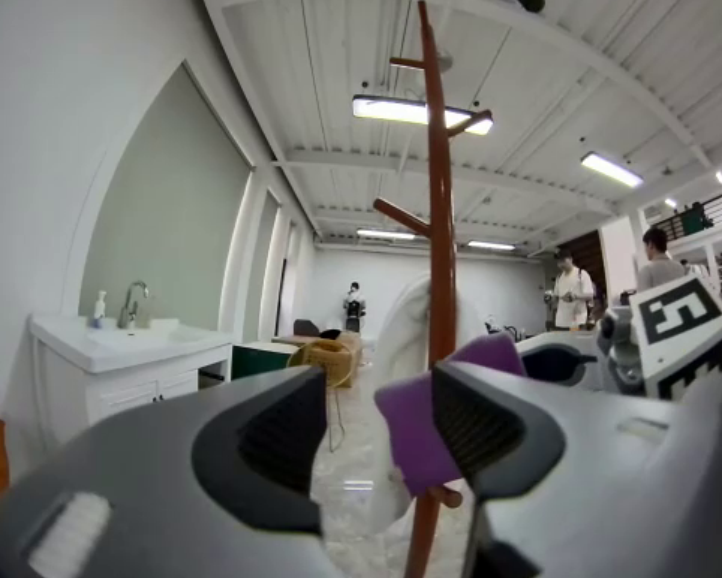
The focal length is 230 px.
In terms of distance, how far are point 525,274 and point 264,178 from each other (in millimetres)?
5185

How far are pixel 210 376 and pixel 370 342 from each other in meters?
3.463

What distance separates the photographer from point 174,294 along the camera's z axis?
56.58 inches

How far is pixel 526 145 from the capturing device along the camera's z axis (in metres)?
1.783

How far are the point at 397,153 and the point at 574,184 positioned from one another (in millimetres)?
2609

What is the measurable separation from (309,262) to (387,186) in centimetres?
220.4

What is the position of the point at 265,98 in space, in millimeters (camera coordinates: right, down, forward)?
(-920, -1709, 1564)

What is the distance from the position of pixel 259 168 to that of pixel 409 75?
6.095ft

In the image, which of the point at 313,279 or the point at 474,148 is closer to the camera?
the point at 474,148

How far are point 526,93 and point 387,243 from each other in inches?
134.57

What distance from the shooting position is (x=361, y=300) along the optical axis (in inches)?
176.85

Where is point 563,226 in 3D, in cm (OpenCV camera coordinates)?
(403.2, -112.6, 336.7)

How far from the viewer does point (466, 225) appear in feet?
12.791

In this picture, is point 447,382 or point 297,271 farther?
point 297,271

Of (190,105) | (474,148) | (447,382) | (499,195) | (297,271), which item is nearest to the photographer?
(447,382)

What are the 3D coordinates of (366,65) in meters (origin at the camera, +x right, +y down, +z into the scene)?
(0.004, -1.716, 1.244)

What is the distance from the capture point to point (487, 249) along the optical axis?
4.271m

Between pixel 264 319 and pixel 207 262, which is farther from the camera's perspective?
pixel 264 319

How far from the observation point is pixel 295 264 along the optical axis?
12.652 ft

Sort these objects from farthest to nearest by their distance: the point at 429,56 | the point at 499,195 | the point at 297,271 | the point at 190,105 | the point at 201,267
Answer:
the point at 297,271, the point at 499,195, the point at 201,267, the point at 190,105, the point at 429,56

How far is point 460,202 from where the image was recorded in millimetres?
3261

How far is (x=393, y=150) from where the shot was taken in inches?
89.54

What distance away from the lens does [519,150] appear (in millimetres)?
1882
